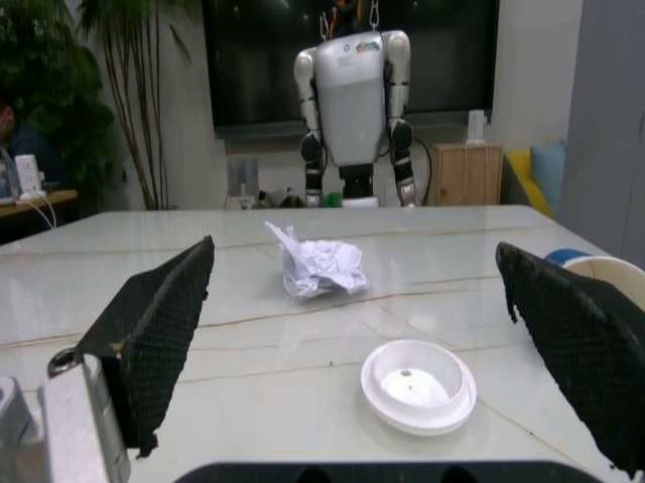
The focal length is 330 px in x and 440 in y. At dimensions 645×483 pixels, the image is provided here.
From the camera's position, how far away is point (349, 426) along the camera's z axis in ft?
0.840

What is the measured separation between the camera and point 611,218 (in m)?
1.166

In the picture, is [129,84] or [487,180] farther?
[129,84]

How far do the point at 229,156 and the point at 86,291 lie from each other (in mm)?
2134

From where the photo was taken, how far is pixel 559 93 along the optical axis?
2.050 meters

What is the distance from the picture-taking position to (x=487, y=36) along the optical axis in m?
1.975

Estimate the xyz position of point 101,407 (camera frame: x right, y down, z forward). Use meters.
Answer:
(-0.044, 0.025, 0.065)

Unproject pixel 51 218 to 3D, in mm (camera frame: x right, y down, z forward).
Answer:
(-1341, -80, 1610)

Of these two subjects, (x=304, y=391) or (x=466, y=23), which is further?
(x=466, y=23)

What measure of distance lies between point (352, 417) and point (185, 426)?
0.137 m

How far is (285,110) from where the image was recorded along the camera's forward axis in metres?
2.290

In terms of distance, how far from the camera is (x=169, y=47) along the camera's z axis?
2.459 meters

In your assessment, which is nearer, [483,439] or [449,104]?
[483,439]

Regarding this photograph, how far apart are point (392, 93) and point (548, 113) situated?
5.694 feet

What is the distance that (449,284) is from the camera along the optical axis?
461 mm

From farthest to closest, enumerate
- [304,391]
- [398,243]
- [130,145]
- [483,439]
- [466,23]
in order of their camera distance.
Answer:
[130,145] > [466,23] > [398,243] > [304,391] > [483,439]

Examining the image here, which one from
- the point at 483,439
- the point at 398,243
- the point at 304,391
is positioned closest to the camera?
the point at 483,439

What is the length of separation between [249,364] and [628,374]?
305mm

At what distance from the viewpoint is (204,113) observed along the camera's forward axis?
99.24 inches

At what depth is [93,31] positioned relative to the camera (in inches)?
92.83

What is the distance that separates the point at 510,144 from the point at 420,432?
2.330 metres

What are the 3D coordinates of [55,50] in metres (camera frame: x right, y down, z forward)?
(-1.737, -0.936, 2.124)

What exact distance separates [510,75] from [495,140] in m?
0.309
